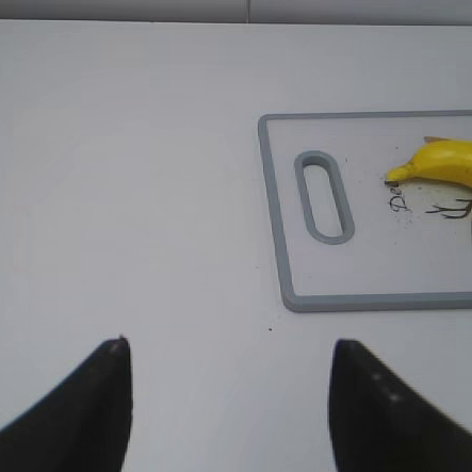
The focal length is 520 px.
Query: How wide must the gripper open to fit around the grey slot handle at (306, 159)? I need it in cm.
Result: 4.1 centimeters.
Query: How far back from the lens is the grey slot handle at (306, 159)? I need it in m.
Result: 0.490 meters.
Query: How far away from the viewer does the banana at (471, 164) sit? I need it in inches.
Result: 17.6 inches.
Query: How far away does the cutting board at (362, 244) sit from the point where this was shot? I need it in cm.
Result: 42.5 centimeters.
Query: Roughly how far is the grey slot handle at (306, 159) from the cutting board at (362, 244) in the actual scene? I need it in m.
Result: 0.109 meters.
